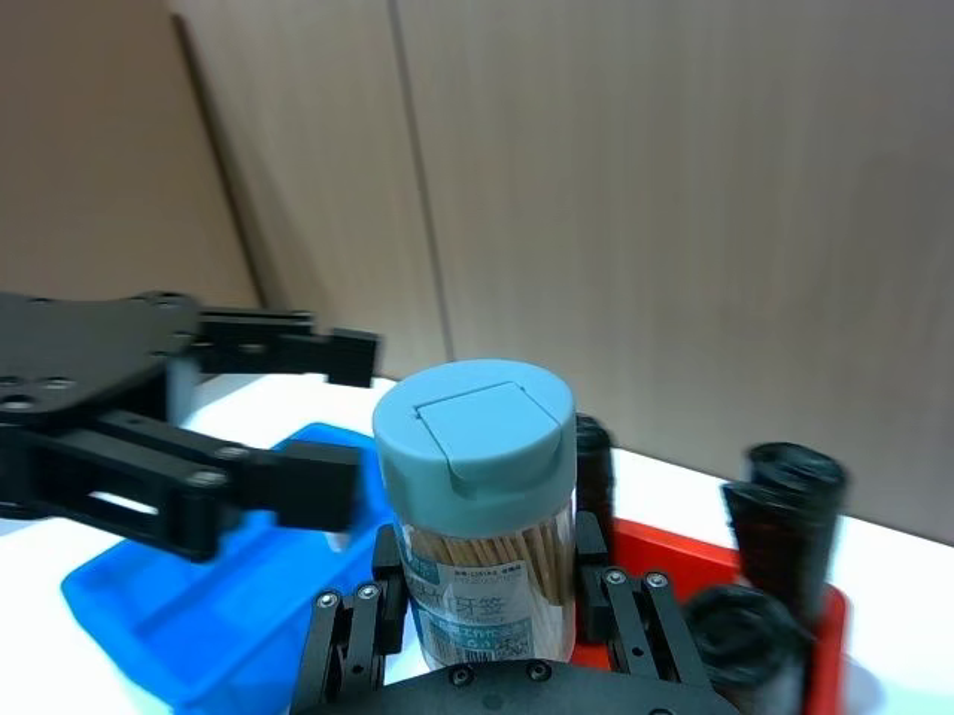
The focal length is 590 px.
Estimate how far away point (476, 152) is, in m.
0.548
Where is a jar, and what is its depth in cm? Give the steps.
Position in the image: (474, 435)
Edges: (398, 517), (569, 507)
Apparent span = √((569 - 398)² + (517 - 507)²) = 171 px
Actual span ≈ 3.7 cm
Depth = focal length × actual span / apparent span = 590 × 3.7 / 171 = 12.8 cm
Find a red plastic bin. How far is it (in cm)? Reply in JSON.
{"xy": [696, 565], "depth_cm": 36.7}
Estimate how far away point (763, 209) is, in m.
0.411
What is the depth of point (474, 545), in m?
0.120
